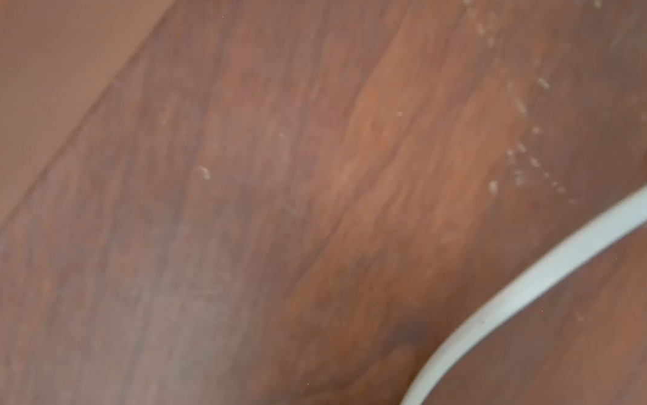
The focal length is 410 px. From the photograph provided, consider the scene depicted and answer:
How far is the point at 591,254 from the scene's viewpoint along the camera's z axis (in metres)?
0.08

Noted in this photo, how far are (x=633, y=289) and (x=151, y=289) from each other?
105mm

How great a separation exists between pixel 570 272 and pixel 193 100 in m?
0.08

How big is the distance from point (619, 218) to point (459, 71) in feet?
0.15

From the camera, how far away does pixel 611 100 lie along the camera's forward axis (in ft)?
0.26

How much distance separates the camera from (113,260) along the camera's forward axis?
8.8 cm

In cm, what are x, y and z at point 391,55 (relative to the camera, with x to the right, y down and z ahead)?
(1.4, -2.6, 8.2)

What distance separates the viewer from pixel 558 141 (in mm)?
81

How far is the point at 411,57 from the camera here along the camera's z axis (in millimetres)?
82

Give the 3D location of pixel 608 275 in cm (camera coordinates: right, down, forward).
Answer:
(6.4, 1.5, 8.2)

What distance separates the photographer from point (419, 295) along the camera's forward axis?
85 millimetres

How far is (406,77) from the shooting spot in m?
0.08

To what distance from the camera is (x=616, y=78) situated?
79 mm

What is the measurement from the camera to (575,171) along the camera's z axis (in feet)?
0.27

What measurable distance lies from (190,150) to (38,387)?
0.06 meters

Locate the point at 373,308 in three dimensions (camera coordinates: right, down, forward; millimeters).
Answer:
(11, 21, 86)

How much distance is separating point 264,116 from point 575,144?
0.209 ft

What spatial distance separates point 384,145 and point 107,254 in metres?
0.06
